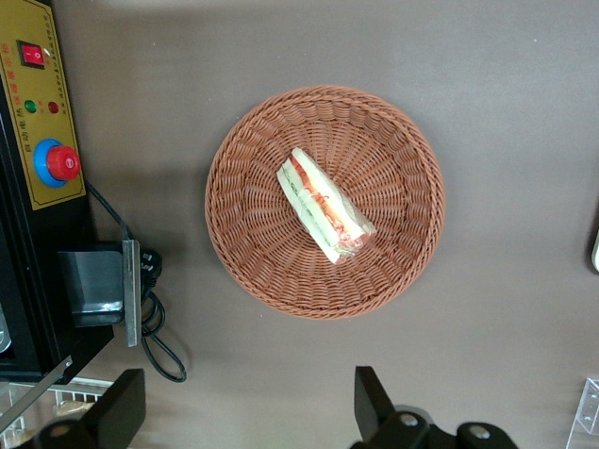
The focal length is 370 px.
Q: how far away is point 477,398 from the camera in this shot
Answer in a sentence.
A: The depth is 22.4 inches.
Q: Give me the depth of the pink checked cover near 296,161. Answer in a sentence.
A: I can't see the pink checked cover here.
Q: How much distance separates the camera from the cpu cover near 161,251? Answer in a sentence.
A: I don't see any cpu cover in this image.
